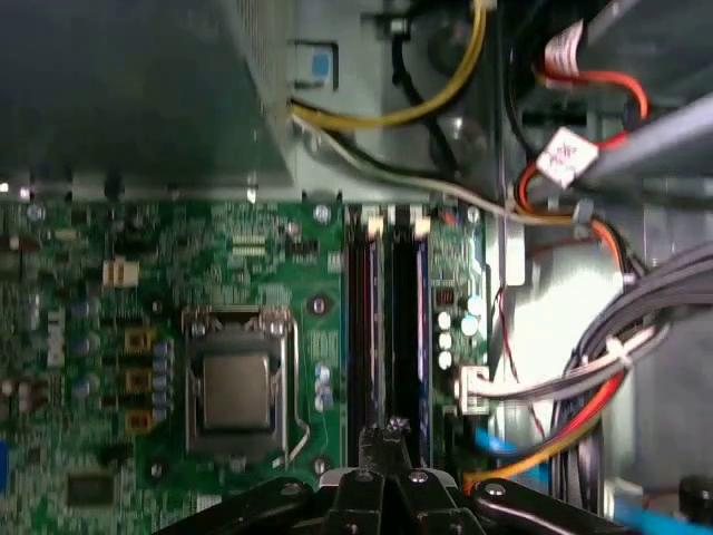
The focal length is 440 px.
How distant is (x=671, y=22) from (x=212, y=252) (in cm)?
19.8

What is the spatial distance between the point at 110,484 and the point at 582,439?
0.204 m

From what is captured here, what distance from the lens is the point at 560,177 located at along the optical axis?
0.500 ft

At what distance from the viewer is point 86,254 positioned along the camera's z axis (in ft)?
0.672

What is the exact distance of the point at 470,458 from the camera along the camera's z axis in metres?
0.197

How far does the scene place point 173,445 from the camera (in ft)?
0.667

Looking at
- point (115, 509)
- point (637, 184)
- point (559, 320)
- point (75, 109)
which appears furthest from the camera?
point (559, 320)

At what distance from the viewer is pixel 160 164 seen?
179mm

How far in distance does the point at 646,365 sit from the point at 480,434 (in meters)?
0.113

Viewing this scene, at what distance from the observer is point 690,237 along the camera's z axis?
169 mm

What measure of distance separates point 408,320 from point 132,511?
0.508 feet

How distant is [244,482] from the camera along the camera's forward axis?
0.205 m

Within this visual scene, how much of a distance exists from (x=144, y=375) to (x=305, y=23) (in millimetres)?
189

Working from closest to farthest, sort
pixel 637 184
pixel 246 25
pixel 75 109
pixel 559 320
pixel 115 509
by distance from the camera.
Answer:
pixel 246 25
pixel 75 109
pixel 637 184
pixel 115 509
pixel 559 320

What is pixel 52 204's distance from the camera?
0.206 metres

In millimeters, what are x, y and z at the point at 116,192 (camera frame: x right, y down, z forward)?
(-114, -39, 209)

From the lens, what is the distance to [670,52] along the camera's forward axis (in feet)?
0.541

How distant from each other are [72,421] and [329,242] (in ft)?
0.475

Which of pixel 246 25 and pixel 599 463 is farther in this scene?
pixel 599 463

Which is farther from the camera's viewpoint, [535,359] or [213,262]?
[535,359]

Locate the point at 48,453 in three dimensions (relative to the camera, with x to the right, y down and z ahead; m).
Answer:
(-0.141, 0.083, 0.201)

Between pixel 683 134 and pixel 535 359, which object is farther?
pixel 535 359

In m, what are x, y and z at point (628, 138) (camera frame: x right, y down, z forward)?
(0.080, -0.039, 0.127)
